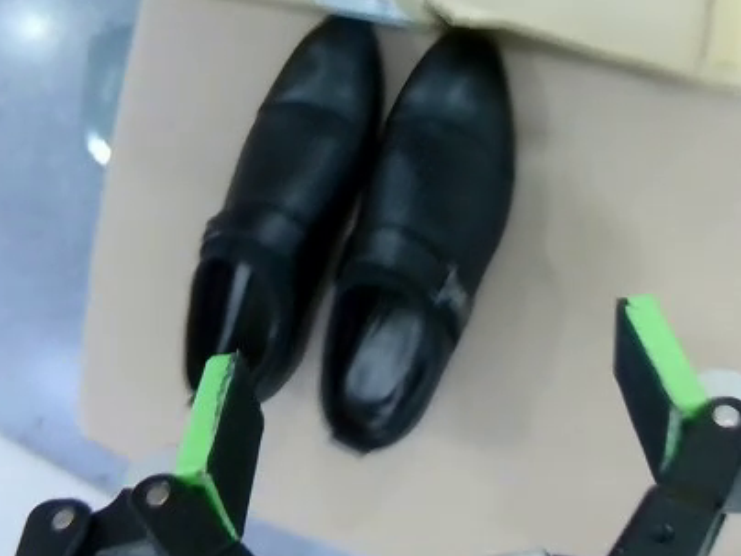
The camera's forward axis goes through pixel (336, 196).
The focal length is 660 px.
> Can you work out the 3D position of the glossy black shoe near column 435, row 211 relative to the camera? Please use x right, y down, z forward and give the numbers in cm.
5.8, 1.1, 38.2
